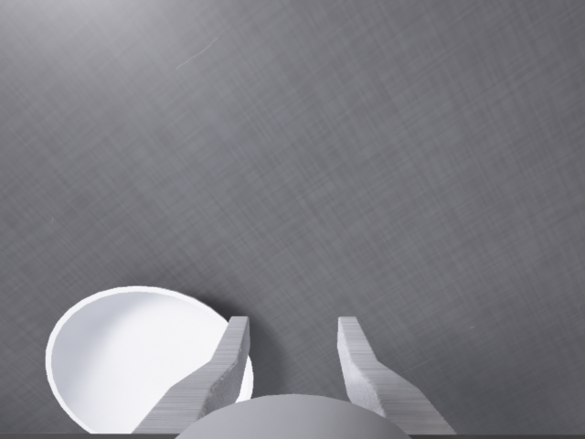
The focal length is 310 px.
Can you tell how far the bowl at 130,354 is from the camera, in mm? 201 millimetres
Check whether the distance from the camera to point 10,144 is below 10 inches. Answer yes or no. Yes
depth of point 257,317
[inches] 7.9 inches
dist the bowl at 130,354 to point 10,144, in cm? 14.3 centimetres
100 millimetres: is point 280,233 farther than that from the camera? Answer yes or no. Yes
